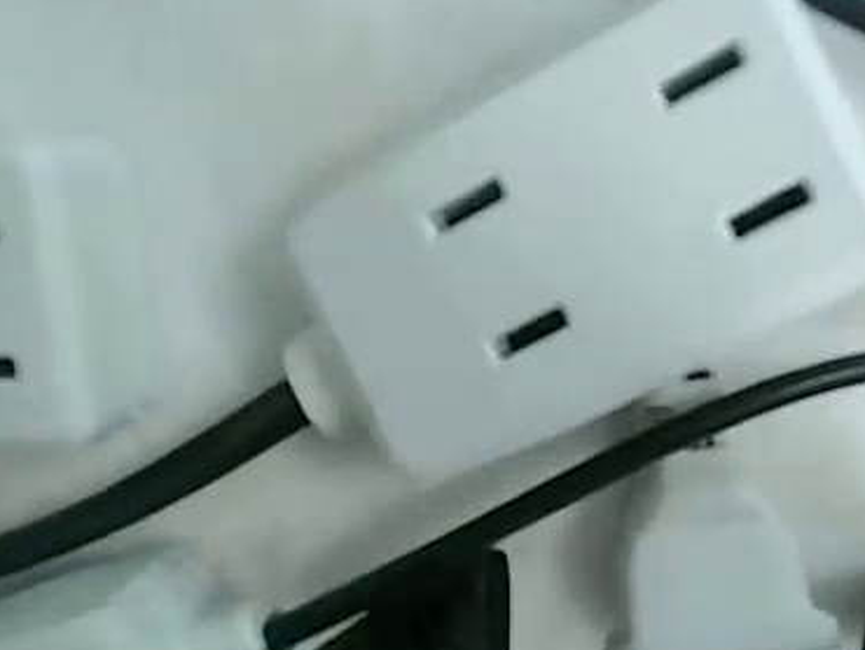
Question: Tell me the width of the socket block in the real world. Measure in millimeters.
Answer: 30

Question: Could you tell me how long the socket block is in the real world? Measure in millimeters.
Answer: 51

Question: What distance is there between the loose plug at (x=718, y=566) and the socket block at (x=604, y=206)? Measure in millimeters.
Answer: 41

Question: Range to the loose plug? Measure in millimeters.
Answer: 113

